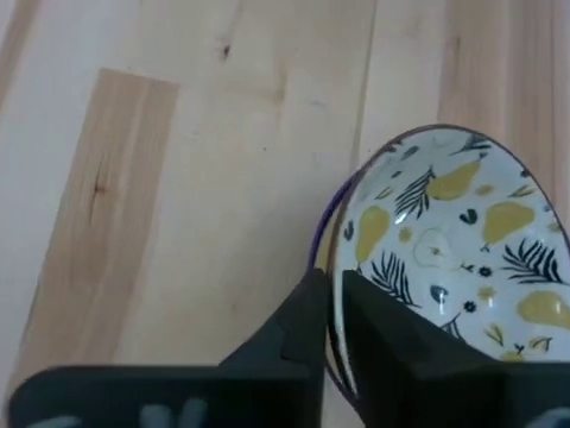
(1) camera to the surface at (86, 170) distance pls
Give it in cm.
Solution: Around 17.7 centimeters.
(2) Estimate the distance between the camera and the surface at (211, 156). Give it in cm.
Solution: It's roughly 18.8 centimeters from the lens.
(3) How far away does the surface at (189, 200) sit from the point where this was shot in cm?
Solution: It's about 18.3 centimeters away.
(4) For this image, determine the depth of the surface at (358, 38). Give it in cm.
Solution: Around 21.6 centimeters.
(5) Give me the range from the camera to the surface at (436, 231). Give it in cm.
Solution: It's roughly 14.7 centimeters from the lens.
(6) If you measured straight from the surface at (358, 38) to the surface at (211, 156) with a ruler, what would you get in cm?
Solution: ~10.8 centimeters
